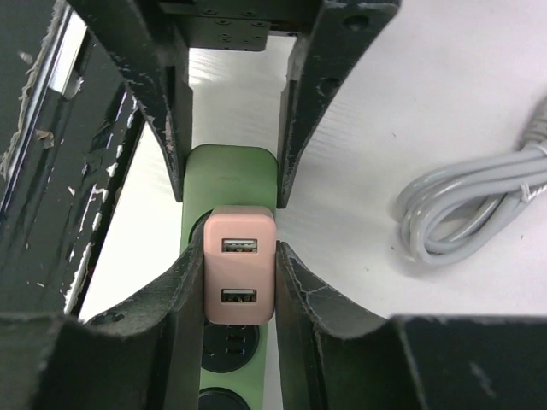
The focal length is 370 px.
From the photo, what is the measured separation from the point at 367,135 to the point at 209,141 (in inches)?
3.89

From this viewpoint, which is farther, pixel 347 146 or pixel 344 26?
pixel 347 146

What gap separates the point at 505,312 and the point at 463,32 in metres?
0.177

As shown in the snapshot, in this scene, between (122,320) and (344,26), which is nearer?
(122,320)

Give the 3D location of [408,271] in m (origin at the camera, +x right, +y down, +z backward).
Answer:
(0.083, 0.041, -0.235)

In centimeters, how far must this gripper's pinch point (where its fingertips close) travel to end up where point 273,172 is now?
4.6

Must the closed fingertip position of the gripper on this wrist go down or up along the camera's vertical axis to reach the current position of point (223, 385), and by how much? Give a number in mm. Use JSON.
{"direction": "down", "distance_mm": 73}

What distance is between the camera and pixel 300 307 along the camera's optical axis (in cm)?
8.2

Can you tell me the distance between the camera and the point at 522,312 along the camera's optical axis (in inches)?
9.42

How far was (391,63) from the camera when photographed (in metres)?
0.239

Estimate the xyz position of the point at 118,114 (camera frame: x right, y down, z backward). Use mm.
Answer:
(-98, -57, -226)

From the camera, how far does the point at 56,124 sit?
223 mm

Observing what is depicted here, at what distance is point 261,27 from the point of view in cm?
15.0

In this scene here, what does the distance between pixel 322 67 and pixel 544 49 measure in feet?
0.660

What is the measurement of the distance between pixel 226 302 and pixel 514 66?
0.779 feet

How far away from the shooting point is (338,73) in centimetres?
13.0

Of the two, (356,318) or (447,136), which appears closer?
(356,318)

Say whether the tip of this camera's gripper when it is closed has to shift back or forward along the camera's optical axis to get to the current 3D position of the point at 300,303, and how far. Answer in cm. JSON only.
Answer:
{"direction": "back", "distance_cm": 6.4}

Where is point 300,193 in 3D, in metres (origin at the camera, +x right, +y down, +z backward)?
(0.016, -0.007, -0.233)

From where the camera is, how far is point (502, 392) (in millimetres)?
32

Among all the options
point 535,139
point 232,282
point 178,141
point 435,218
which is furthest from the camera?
point 535,139

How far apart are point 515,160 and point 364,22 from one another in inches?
5.88

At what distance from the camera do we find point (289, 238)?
231mm

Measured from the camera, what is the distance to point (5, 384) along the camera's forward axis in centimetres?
2.9

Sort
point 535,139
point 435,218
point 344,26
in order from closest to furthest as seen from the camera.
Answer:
point 344,26 < point 435,218 < point 535,139

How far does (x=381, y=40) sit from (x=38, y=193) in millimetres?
238

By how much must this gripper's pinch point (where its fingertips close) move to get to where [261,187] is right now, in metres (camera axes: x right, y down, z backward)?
(0.008, -0.026, -0.028)
